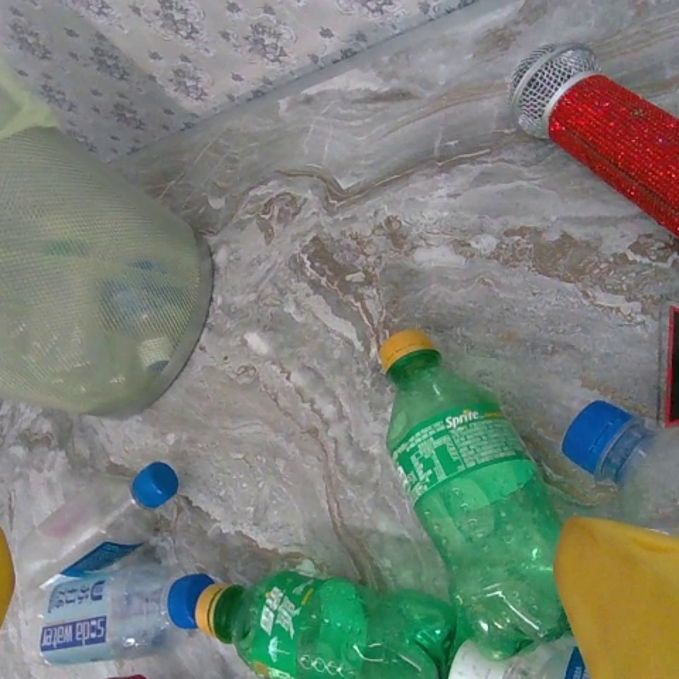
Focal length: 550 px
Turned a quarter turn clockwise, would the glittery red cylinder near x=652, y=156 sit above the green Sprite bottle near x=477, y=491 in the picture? No
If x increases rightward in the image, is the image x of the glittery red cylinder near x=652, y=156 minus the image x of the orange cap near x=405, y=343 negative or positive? Positive
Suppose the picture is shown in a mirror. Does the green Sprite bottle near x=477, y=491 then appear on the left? Yes
